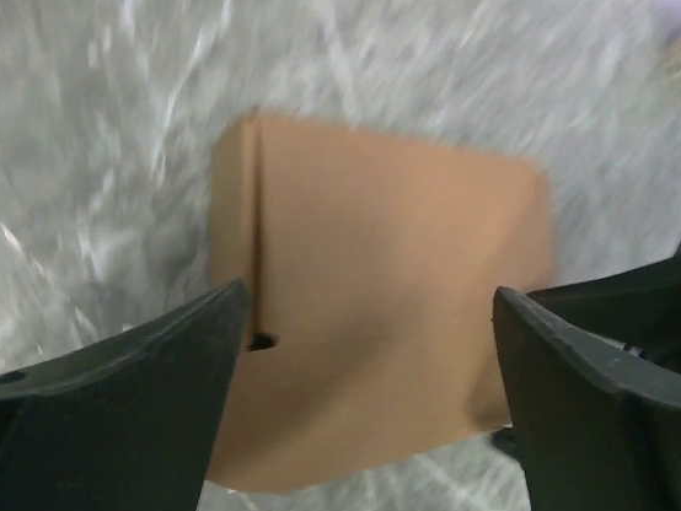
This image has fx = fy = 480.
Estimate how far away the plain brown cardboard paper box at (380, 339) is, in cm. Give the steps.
Real size ≈ 13.7 cm
Edge pixels: (379, 464), (382, 134)
Apparent size = sqrt((382 - 379)^2 + (464 - 134)^2) = 330 px
Depth = focal length * real size / apparent size = 480 * 13.7 / 330 = 19.9 cm
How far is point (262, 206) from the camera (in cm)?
18.0
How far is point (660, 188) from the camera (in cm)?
47.0
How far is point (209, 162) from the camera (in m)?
0.229
